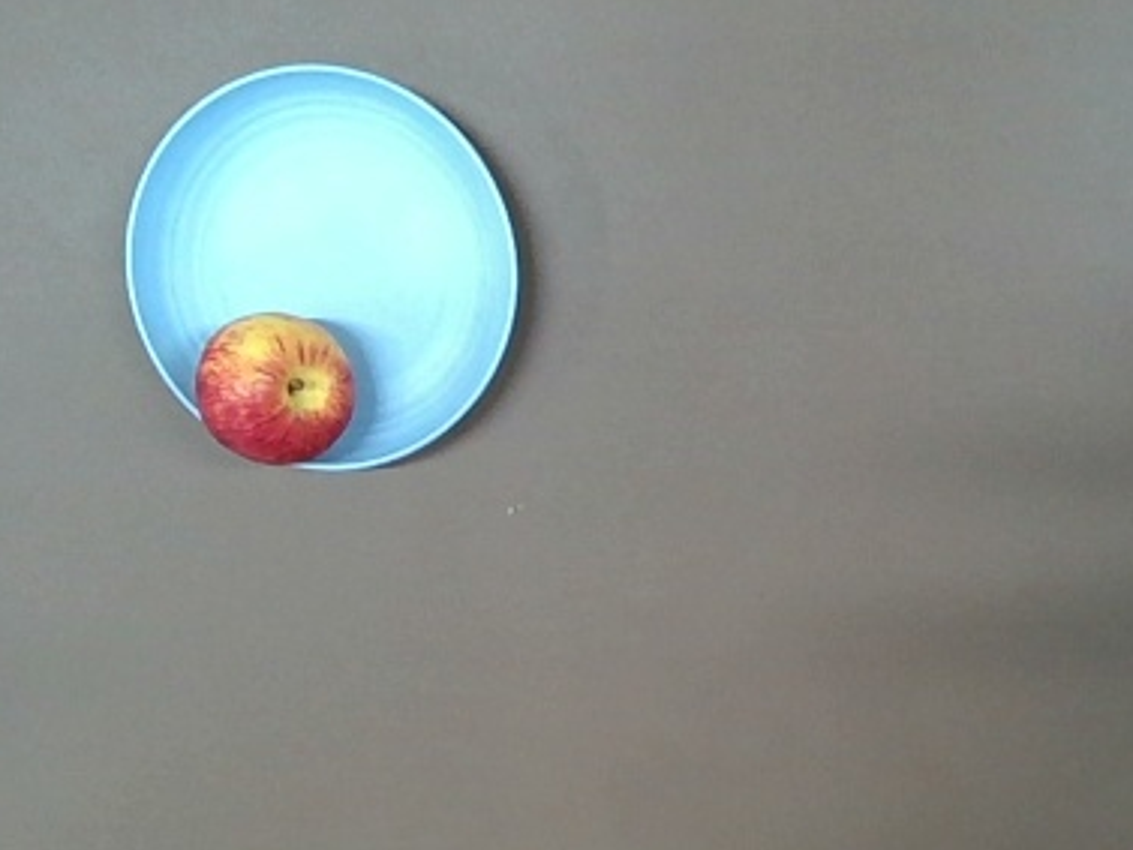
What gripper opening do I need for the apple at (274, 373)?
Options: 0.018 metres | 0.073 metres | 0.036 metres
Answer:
0.073 metres
